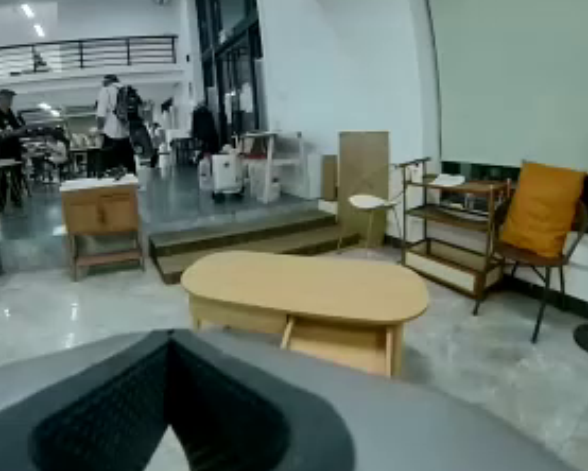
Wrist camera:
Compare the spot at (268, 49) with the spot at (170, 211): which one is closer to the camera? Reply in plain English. The spot at (170, 211), by the look of it.
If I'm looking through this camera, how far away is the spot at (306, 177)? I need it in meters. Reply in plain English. Close to 3.65 meters.
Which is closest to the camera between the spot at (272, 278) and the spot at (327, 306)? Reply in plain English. The spot at (327, 306) is nearer.
